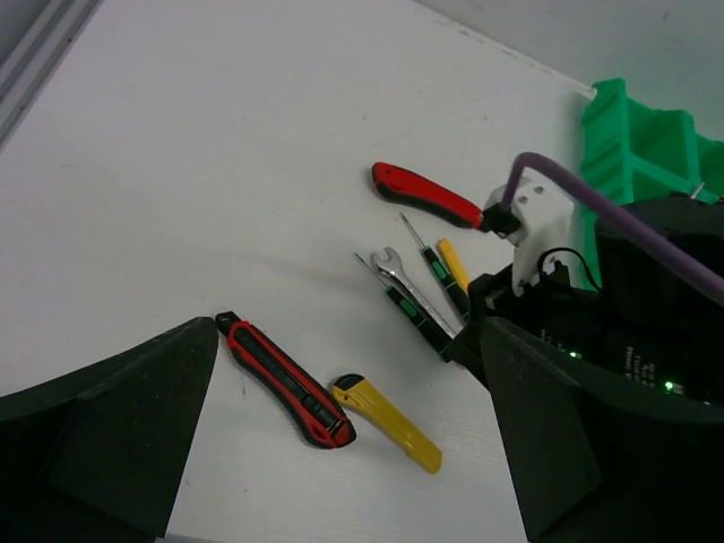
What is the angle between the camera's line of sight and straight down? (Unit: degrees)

28

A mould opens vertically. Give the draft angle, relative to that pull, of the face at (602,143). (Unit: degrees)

1

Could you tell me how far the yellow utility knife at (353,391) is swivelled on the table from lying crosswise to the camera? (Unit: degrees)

34

